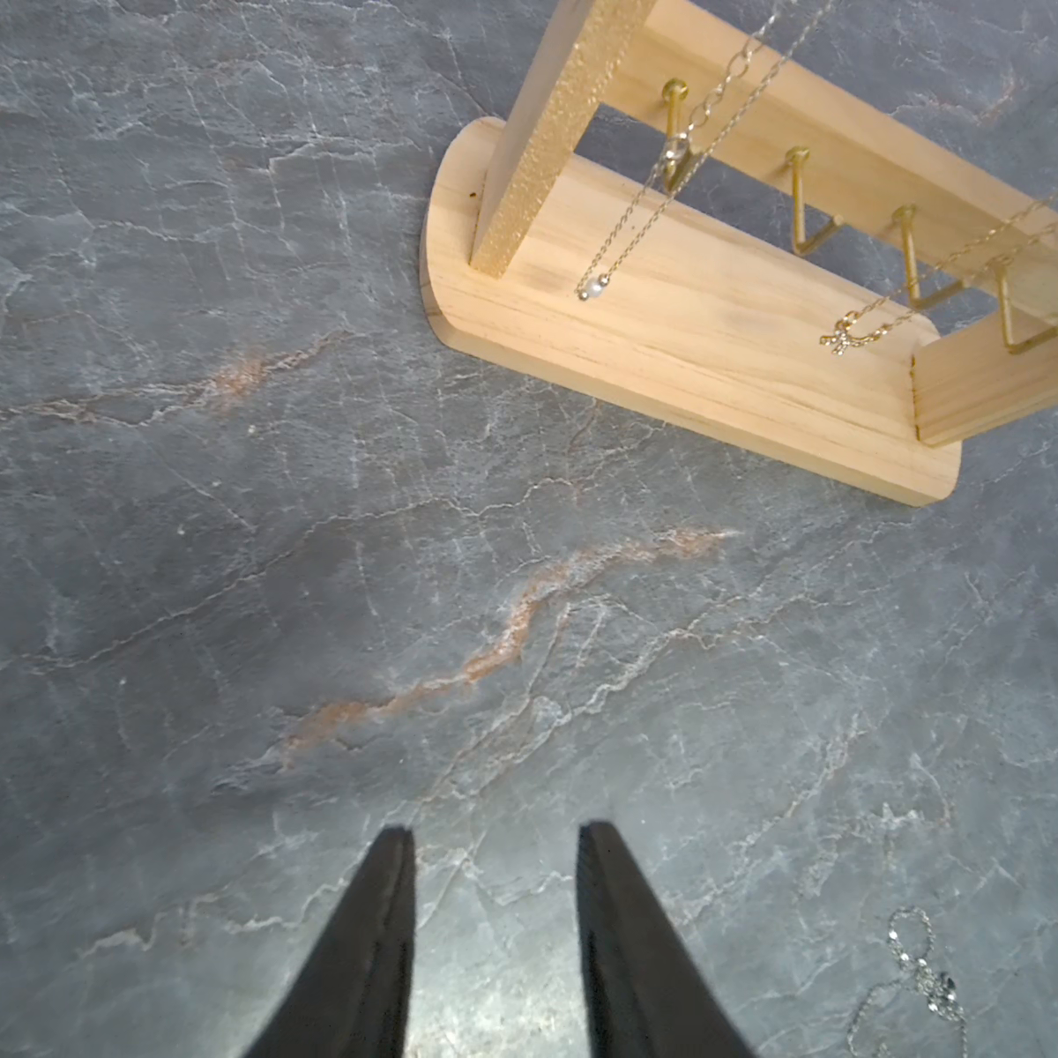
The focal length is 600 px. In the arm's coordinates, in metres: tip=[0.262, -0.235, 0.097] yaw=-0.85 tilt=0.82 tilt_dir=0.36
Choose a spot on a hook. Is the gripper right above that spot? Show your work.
Hook: pixel (798, 152)
Going straight down, the gripper lands at: (382, 791)
Error right in the picture ≈ 0.089 m
Error up in the picture ≈ 0.157 m
Picture right, in the arm's axes = (cos(yaw), sin(yaw)) = (cos(-0.85), sin(-0.85)) = (0.660, -0.751)
Picture up, in the arm's axes = (-sin(yaw), cos(yaw)) = (0.751, 0.660)
Move = error right × picture right + error up × picture up = 0.089 × (0.660, -0.751) + 0.157 × (0.751, 0.660) = (0.177, 0.037) m
Target = tip + move = (0.262, -0.235) + (0.177, 0.037) = (0.439, -0.198) m
Length of the move = √(0.177² + 0.037²) = 0.181 m
Lined up (within 0.02 m)? 0.181 ≥ 0.02, so no
